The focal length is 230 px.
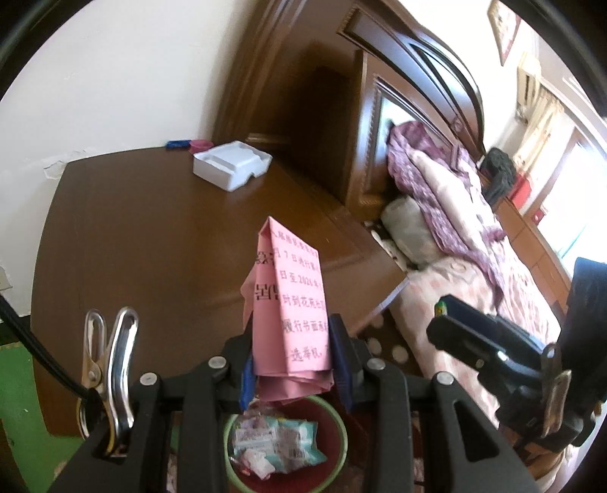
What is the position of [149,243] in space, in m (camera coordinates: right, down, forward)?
(-0.144, -0.016, 0.201)

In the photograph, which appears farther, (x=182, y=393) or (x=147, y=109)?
(x=147, y=109)

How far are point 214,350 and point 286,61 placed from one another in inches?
17.75

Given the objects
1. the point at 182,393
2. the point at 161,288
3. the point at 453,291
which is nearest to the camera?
the point at 182,393

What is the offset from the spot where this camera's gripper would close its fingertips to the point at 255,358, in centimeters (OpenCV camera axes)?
(-1.5, 0.3, -4.8)

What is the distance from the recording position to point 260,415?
1.422 ft

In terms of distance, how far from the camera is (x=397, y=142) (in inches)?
16.54

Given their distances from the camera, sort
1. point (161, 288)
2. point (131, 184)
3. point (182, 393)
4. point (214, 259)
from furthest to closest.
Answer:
point (131, 184) → point (214, 259) → point (161, 288) → point (182, 393)

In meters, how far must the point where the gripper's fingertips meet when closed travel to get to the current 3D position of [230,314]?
0.078

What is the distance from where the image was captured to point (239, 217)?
0.904 feet

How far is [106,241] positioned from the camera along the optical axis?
0.590ft

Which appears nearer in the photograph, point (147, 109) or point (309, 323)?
point (309, 323)

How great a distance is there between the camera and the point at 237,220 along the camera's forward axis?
0.885ft

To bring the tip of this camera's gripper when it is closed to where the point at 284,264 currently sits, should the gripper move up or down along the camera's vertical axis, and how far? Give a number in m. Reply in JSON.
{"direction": "up", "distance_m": 0.032}

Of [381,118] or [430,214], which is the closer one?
[381,118]

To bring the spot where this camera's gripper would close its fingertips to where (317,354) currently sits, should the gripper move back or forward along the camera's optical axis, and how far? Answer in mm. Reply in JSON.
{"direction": "back", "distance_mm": 44}

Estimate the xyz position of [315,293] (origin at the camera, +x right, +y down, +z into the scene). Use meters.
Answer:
(0.010, 0.016, 0.108)

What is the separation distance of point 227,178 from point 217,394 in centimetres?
28.6

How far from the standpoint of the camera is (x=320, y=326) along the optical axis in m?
0.098

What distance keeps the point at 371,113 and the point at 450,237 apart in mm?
289

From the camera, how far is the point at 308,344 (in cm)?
8.5

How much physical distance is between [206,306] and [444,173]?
56.8 cm

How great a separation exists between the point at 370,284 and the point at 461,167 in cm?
98.0

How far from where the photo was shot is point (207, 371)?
71 mm

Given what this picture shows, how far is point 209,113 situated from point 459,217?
1.786 ft

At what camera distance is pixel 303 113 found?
16.51 inches

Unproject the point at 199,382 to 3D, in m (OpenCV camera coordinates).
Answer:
(-0.031, 0.041, 0.065)
